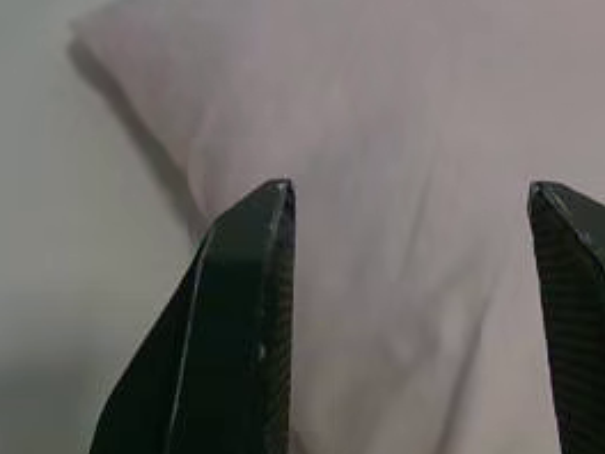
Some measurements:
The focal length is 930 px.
The distance between the camera and the spot at pixel column 521, row 124 comes out to 27.7 cm.
The direct distance between the spot at pixel column 253, row 152 and the spot at pixel column 512, row 308 works out to 9.4 cm.
The depth of the spot at pixel column 560, row 150 is 27.3 cm.
